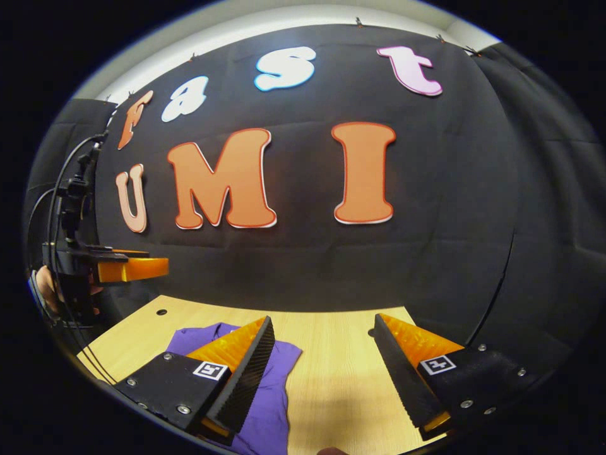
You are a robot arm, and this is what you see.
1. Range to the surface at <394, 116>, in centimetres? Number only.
41.2
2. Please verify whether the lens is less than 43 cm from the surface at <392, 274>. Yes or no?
no
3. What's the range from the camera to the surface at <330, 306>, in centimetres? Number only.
67.0
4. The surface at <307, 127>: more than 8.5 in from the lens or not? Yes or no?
yes
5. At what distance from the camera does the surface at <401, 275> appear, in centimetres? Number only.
58.5
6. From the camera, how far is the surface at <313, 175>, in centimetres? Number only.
49.2
